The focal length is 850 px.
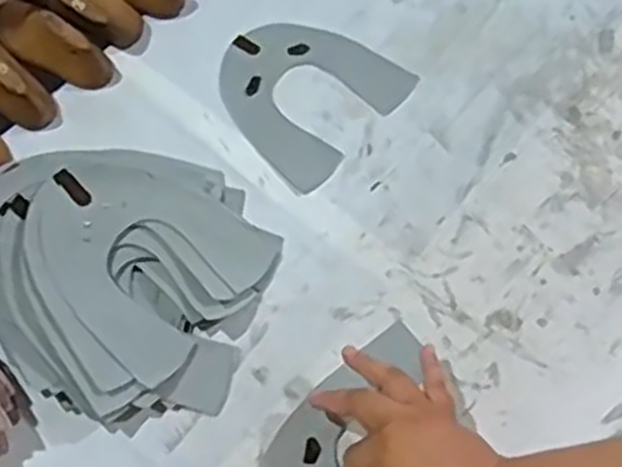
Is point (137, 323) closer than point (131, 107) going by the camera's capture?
Yes

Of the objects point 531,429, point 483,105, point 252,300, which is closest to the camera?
point 531,429

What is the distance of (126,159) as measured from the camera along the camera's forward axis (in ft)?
2.336

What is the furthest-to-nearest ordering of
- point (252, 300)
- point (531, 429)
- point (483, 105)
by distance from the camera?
1. point (483, 105)
2. point (252, 300)
3. point (531, 429)

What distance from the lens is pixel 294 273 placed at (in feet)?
2.305

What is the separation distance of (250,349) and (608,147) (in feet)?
1.152

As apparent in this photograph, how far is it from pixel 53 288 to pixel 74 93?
0.779 ft

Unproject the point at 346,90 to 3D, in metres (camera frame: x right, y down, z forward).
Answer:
(0.032, -0.131, 0.778)

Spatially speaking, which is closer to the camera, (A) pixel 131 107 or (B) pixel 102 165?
(B) pixel 102 165

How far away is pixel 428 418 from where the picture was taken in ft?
1.834

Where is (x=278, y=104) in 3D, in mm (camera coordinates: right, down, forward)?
(-30, -118, 778)

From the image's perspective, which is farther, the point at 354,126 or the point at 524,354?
the point at 354,126

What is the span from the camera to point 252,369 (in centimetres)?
67.1

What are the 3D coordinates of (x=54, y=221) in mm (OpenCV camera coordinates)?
(-201, -10, 677)

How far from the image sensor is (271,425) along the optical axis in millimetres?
648

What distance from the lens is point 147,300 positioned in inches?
26.69

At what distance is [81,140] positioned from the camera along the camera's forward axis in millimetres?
786

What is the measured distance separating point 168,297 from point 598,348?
335 millimetres

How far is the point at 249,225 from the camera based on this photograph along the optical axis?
71.8 cm

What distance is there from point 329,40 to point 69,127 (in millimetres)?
255

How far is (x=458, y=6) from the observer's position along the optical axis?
31.77 inches

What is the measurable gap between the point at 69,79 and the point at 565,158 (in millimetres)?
462

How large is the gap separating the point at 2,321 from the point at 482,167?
410mm
